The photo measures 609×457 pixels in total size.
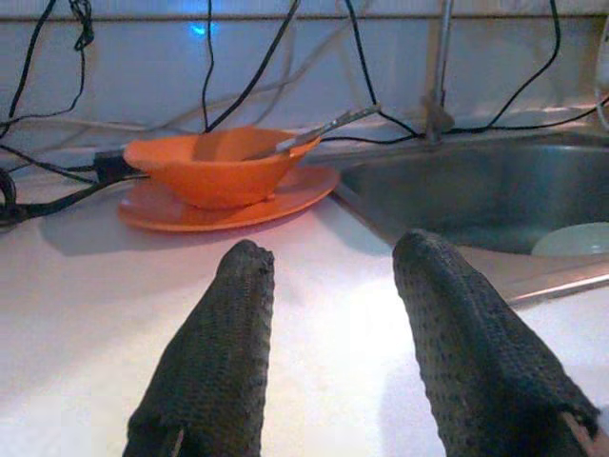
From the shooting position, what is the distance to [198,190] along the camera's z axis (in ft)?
1.18

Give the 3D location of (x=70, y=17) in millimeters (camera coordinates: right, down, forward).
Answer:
(-295, -269, 478)

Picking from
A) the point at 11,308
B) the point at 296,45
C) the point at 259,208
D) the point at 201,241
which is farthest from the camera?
the point at 296,45

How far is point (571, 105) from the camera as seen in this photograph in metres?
0.79

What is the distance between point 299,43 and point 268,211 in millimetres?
328

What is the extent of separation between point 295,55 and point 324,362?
509mm

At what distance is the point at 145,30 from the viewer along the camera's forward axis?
512 mm

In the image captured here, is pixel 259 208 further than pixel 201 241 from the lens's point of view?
Yes

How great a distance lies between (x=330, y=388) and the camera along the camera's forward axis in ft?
0.60

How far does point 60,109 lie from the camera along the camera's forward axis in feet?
1.73

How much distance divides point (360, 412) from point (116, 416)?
0.11 metres

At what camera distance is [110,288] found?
0.28 m

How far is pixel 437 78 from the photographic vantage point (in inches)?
24.82

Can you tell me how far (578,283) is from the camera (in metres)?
0.24

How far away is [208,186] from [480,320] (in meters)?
0.31

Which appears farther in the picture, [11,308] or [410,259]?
[11,308]

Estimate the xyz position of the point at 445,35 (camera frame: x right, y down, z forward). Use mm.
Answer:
(216, -307, 598)
